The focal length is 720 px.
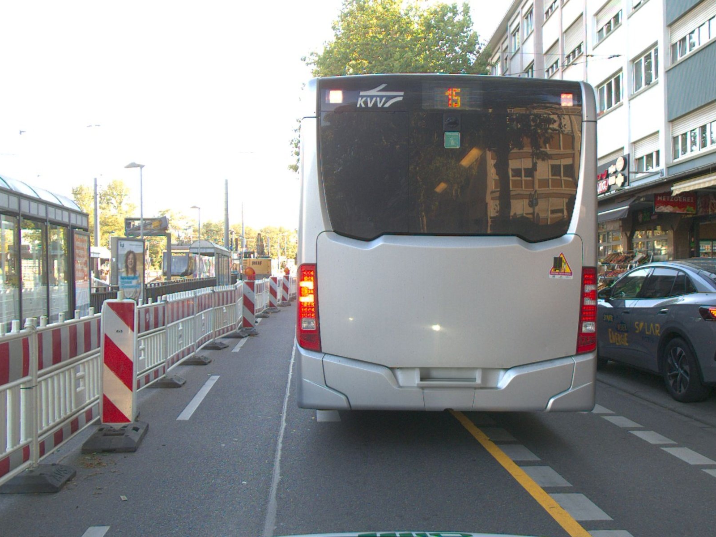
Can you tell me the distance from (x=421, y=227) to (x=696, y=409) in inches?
167

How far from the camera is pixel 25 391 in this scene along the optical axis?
488 cm

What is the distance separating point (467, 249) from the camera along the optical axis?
580 centimetres

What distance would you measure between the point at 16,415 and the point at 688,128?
2073 cm

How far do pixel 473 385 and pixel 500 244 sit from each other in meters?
1.10

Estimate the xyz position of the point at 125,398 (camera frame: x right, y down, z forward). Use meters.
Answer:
(-2.02, 1.07, 6.33)

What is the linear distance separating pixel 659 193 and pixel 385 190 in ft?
53.0

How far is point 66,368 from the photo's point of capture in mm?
6134

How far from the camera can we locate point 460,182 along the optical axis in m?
5.78

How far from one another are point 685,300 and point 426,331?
4231 millimetres

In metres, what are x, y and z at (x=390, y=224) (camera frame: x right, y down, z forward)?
(0.26, -0.34, 5.76)

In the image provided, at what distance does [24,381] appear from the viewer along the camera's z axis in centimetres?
481

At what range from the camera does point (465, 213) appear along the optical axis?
5.78m

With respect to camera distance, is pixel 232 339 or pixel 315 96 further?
pixel 232 339

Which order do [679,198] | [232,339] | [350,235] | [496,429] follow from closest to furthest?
1. [350,235]
2. [496,429]
3. [232,339]
4. [679,198]

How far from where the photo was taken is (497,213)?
582 centimetres

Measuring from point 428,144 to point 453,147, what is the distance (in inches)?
8.2

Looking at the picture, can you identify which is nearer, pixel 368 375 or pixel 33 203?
pixel 368 375

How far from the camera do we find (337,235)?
578 centimetres

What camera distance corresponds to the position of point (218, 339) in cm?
1384

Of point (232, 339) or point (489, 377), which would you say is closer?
point (489, 377)

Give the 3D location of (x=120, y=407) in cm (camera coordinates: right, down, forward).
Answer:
(-206, 115, 633)

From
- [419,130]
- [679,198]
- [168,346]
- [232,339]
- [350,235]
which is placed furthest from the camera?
[679,198]
